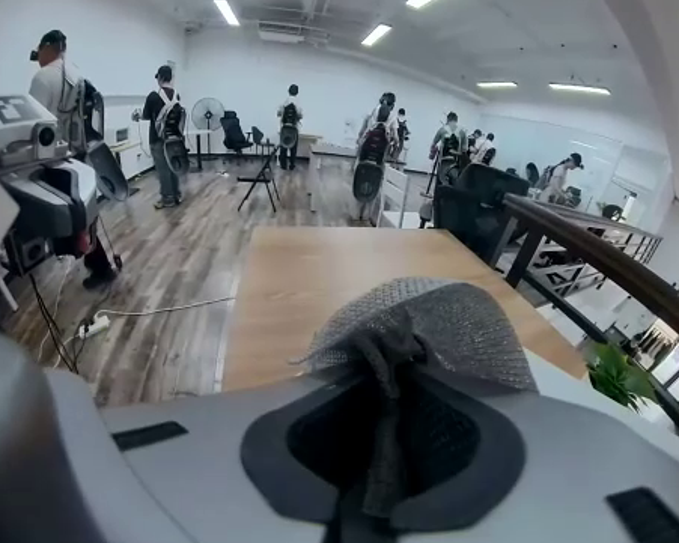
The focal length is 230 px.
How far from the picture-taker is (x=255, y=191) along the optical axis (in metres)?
3.35

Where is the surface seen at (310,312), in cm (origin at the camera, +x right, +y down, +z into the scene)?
(-6.4, 8.9, 51.6)

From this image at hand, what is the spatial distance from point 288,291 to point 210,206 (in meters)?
2.87

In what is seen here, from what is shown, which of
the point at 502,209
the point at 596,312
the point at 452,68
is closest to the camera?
the point at 502,209

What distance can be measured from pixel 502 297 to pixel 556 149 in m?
5.20

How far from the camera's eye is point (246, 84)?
4093mm

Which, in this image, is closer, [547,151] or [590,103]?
[590,103]

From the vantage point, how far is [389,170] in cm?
168.6

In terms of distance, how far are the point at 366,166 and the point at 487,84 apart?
14.984 feet

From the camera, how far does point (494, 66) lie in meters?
3.27

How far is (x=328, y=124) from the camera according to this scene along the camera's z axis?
15.564 feet

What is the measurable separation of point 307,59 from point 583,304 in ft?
21.14

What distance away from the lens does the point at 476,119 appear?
4.51 metres

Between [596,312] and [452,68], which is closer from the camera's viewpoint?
[596,312]

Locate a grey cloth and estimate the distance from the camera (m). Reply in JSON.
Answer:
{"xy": [417, 321], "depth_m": 0.091}

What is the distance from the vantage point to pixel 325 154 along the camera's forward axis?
2555mm

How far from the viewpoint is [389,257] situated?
71.8 centimetres

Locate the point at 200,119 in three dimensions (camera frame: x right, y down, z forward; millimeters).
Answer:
(-3201, -3163, 4271)
